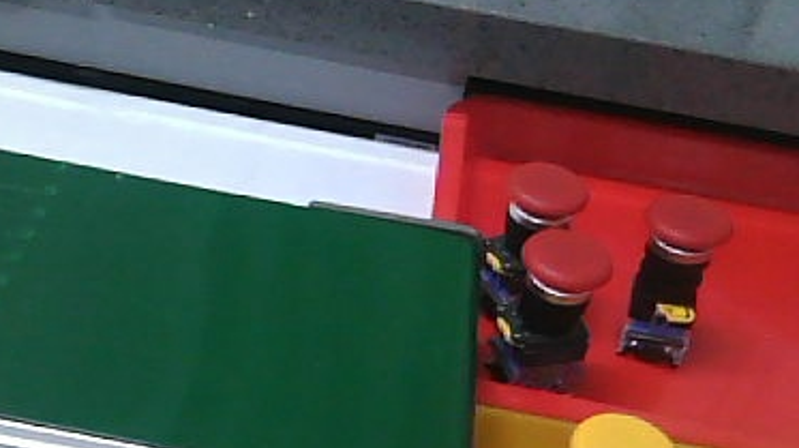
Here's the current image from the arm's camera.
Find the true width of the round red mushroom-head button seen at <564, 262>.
35mm

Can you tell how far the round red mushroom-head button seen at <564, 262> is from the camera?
437mm

